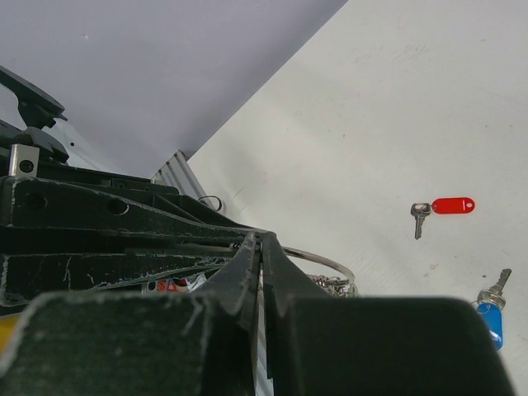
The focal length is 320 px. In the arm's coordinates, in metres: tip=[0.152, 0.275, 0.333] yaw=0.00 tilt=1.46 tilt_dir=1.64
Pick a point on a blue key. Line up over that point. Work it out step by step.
Blue key: pixel (490, 313)
Going straight down, the gripper lands at: (402, 336)
Gap right in the picture ≈ 0.096 m
Gap up in the picture ≈ 0.015 m
Picture right, in the arm's axes = (cos(yaw), sin(yaw)) = (cos(0.00), sin(0.00)) = (1.000, 0.000)
Picture up, in the arm's axes = (-sin(yaw), cos(yaw)) = (0.000, 1.000)
Move = gap right · picture right + gap up · picture up = 0.096 · (1.000, 0.000) + 0.015 · (0.000, 1.000) = (0.096, 0.015) m
Goal = tip + move = (0.152, 0.275) + (0.096, 0.015) = (0.248, 0.290) m
Distance to move = √(0.096² + 0.015²) = 0.097 m
Lined up to begin with (within 0.02 m)? 0.097 ≥ 0.02, so no
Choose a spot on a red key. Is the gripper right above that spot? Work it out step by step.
Red key: pixel (459, 205)
Going straight down, the gripper lands at: (402, 336)
Gap right in the picture ≈ 0.103 m
Gap up in the picture ≈ 0.149 m
Picture right, in the arm's axes = (cos(yaw), sin(yaw)) = (cos(0.00), sin(0.00)) = (1.000, 0.000)
Picture up, in the arm's axes = (-sin(yaw), cos(yaw)) = (0.000, 1.000)
Move = gap right · picture right + gap up · picture up = 0.103 · (1.000, 0.000) + 0.149 · (0.000, 1.000) = (0.103, 0.149) m
Goal = tip + move = (0.152, 0.275) + (0.103, 0.149) = (0.255, 0.424) m
Distance to move = √(0.103² + 0.149²) = 0.181 m
Lined up (within 0.02 m)? 0.181 ≥ 0.02, so no
